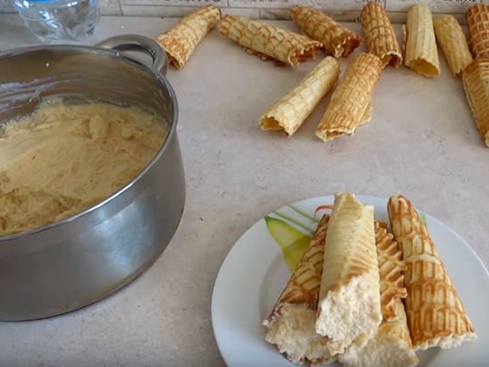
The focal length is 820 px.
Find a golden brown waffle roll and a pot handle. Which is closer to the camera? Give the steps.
Golden brown waffle roll: pixel (349, 274), depth: about 64.1 cm
Pot handle: pixel (139, 46), depth: about 81.7 cm
Comparison: 64.1 < 81.7
Closer to the camera: golden brown waffle roll
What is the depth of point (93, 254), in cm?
64.6
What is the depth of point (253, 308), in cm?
68.8
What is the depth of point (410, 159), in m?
0.839
